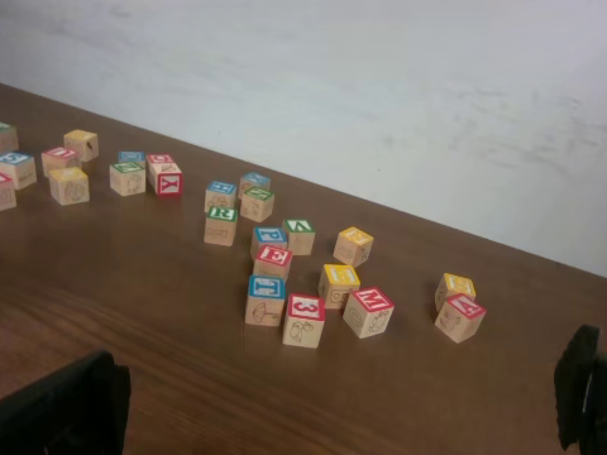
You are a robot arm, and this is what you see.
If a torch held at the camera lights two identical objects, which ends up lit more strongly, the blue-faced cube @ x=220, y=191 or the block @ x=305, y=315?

The block

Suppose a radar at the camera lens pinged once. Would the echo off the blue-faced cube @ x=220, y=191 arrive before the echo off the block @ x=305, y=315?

No

